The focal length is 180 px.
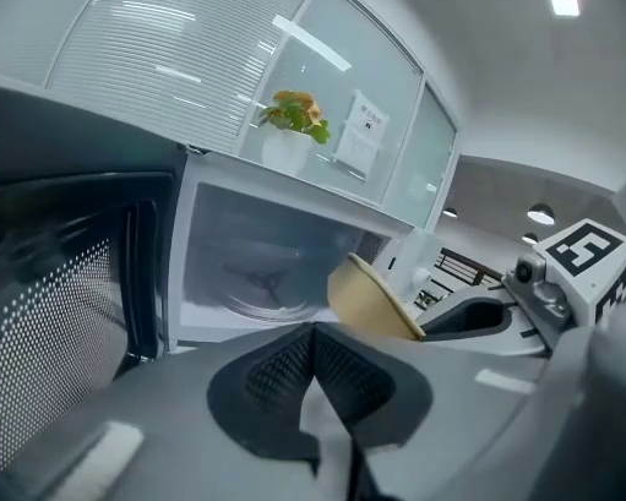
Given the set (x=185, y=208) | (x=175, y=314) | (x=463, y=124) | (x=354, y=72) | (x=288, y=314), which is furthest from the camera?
(x=463, y=124)

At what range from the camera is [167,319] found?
0.17 metres

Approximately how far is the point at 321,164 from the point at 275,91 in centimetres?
47.4

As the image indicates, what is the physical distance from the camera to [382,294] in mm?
130

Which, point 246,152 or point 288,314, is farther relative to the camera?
point 246,152

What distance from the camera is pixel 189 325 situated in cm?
20.3

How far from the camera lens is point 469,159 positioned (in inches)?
81.77

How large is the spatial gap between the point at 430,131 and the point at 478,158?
1334 millimetres

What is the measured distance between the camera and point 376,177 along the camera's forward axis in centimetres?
125.6

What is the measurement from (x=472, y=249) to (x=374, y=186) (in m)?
3.12

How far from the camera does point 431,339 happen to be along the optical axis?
0.383 ft

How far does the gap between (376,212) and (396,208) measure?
1.47 metres

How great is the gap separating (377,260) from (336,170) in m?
0.92

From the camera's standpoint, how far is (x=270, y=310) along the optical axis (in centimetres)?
29.0

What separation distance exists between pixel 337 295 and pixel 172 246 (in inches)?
6.46

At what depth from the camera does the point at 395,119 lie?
3.668ft

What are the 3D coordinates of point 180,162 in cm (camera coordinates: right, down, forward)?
(-10.2, -6.6, 11.5)

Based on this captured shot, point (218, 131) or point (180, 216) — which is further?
point (218, 131)

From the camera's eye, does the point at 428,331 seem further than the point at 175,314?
No

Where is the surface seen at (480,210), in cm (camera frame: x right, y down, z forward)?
(317.2, -69.8, 271.4)

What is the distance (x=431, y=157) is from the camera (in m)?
1.52

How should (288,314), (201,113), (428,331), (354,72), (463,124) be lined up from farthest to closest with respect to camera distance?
(463,124) > (354,72) > (201,113) > (288,314) > (428,331)

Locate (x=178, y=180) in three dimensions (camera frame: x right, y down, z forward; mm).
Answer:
(-108, -54, 122)
